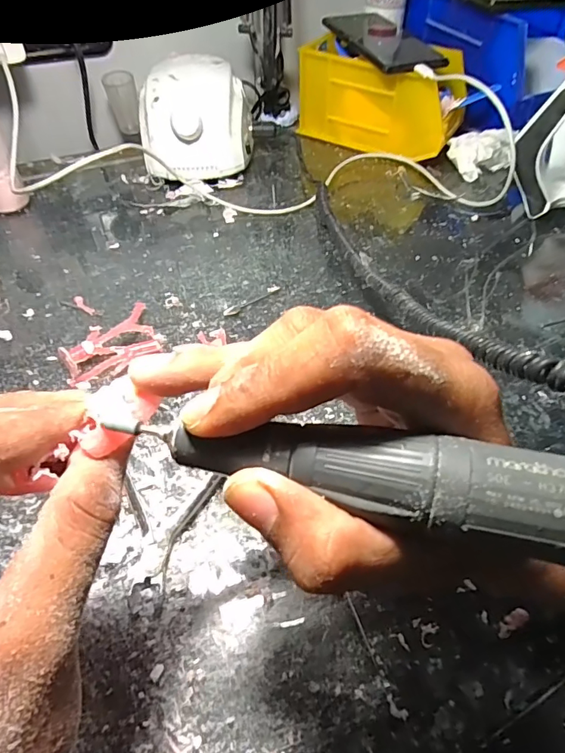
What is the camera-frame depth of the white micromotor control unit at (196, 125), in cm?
48.5
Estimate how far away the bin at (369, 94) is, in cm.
53.3
